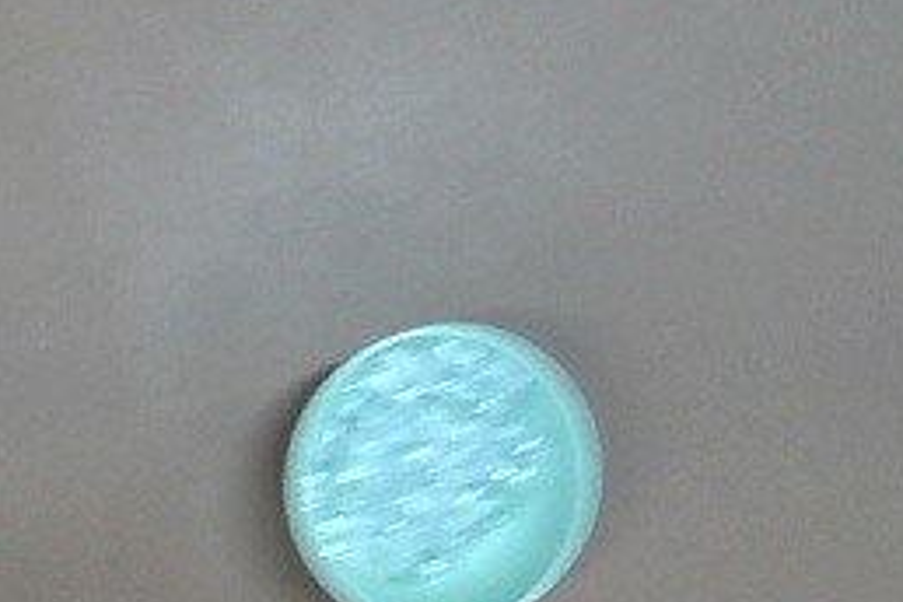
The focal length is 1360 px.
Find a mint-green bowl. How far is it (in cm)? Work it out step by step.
Pixel: (442, 467)
Opposite edges: (302, 549), (587, 407)
Size in pixels = sqrt((587 - 302)**2 + (549 - 407)**2) = 318 px
Physical size ~ 14.2 cm
Distance = focal length * physical size / size in pixels = 1360 * 14.2 / 318 = 60.7 cm
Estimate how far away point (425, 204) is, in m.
0.642
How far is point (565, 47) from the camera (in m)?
0.647
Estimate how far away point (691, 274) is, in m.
0.660
